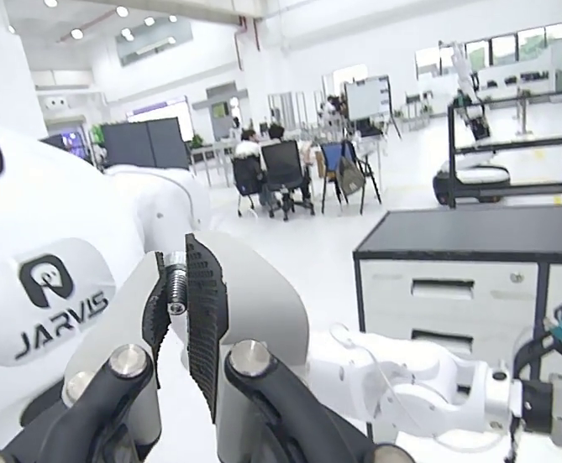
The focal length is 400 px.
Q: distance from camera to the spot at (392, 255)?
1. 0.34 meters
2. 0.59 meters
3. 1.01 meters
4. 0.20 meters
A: 3.
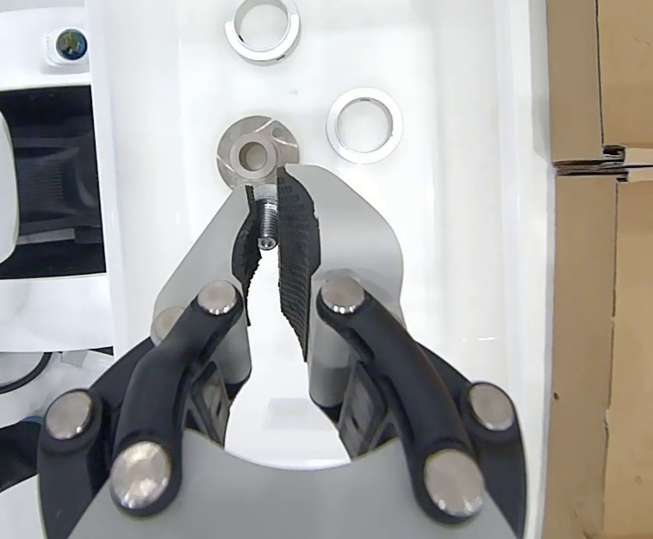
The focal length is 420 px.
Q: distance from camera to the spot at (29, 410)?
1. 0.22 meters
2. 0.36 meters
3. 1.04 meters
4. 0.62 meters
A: 3.
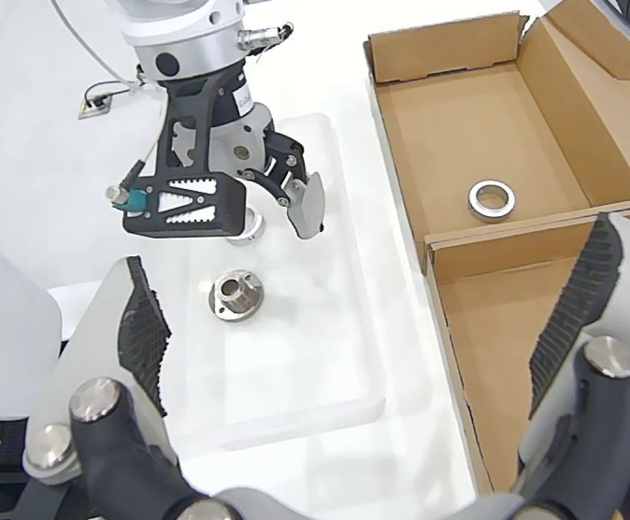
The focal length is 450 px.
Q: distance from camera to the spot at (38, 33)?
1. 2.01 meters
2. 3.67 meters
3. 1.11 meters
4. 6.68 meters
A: 1.
